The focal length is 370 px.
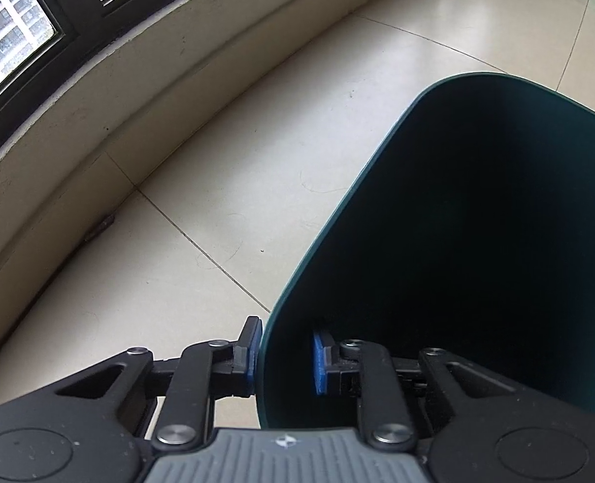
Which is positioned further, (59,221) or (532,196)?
(59,221)

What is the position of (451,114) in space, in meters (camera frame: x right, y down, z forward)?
(0.084, -0.068, 0.178)

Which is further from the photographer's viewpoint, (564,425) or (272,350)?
(272,350)

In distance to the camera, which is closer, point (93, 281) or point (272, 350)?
point (272, 350)

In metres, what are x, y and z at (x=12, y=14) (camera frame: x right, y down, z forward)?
(-0.388, -0.312, 0.312)

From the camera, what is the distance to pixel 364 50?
62.6cm

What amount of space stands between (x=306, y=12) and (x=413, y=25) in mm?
230

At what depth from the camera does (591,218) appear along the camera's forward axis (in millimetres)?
182

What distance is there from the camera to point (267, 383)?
0.114m

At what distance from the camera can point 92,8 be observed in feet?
1.242

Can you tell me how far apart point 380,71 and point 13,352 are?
31.60 inches

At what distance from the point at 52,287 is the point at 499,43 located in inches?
37.66

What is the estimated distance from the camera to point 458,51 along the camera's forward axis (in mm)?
593

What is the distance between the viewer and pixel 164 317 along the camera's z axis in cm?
44.6

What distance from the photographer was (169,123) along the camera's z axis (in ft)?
1.796

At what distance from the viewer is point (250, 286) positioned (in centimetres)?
44.8

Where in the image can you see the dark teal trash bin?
(510, 254)

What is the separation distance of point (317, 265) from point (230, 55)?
1.795 ft
